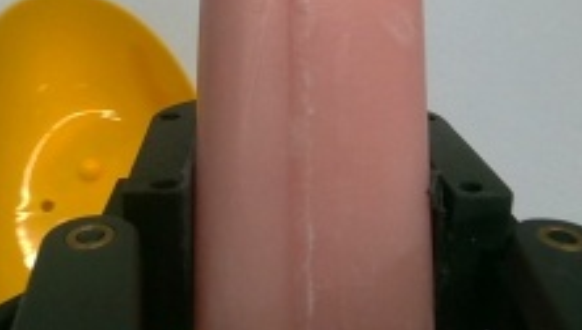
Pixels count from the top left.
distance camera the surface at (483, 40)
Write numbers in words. twenty-six centimetres
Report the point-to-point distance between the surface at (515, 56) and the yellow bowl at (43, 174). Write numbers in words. twenty centimetres
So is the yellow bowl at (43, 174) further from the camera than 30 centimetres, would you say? no
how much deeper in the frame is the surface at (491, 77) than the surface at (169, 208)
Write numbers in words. eighteen centimetres
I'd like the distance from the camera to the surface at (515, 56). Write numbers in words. twenty-six centimetres
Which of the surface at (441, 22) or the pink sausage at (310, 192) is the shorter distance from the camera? the pink sausage at (310, 192)
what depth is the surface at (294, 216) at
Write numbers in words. six centimetres
